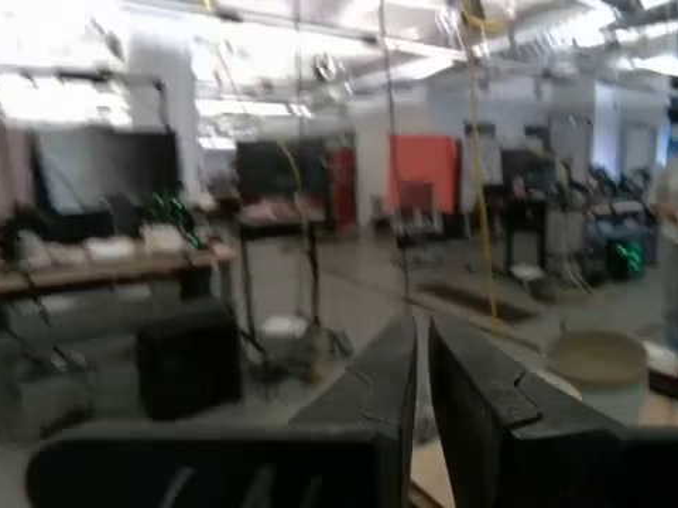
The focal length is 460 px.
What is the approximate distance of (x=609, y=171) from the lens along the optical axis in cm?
479.4

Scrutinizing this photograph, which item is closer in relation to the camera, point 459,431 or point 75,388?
point 459,431

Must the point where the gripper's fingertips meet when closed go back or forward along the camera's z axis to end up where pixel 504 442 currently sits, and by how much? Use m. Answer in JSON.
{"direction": "back", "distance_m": 0.051}

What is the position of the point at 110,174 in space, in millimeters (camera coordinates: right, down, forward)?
(-1375, -484, 2909)

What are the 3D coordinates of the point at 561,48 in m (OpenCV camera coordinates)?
(2.411, -2.230, 4.738)

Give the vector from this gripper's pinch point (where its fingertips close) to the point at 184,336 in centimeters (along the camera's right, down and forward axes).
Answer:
(-79.2, 39.7, 226.8)

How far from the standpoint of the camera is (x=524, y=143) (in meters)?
4.980

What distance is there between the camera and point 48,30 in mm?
3177

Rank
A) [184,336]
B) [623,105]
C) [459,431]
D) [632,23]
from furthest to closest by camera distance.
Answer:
[623,105] → [632,23] → [184,336] → [459,431]

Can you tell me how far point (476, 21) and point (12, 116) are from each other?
3960 millimetres

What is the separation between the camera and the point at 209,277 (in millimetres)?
2869

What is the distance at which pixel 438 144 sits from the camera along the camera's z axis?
5.562 m

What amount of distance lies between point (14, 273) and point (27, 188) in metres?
0.893

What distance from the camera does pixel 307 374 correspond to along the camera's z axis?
2.838 metres

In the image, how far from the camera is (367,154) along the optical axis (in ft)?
18.053

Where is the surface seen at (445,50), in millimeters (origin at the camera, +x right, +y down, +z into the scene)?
(1102, -2100, 4624)

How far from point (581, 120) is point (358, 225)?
287.2cm

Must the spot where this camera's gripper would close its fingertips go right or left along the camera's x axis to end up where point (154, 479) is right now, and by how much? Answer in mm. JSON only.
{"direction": "left", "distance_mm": 35}

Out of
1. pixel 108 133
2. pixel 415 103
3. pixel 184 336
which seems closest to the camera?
pixel 184 336

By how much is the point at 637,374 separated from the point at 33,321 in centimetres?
296.6

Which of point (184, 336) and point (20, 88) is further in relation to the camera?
point (20, 88)

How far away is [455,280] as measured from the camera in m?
4.758

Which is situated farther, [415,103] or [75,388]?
[415,103]

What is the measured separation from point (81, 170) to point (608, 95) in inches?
194.58

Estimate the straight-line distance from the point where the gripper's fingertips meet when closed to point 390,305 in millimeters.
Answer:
3965

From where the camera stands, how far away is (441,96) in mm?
5418

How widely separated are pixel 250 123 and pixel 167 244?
7.262ft
